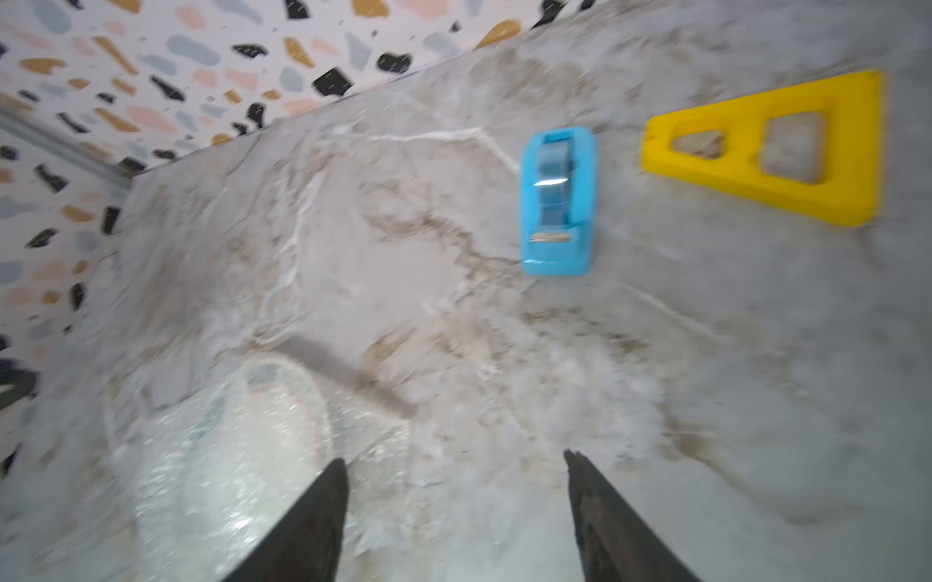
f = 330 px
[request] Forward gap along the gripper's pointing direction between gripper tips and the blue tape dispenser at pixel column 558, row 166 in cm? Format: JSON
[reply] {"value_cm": 17.5}
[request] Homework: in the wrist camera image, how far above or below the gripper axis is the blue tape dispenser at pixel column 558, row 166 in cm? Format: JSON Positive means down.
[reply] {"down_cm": -5.8}
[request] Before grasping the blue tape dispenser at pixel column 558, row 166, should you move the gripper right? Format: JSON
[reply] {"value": true}
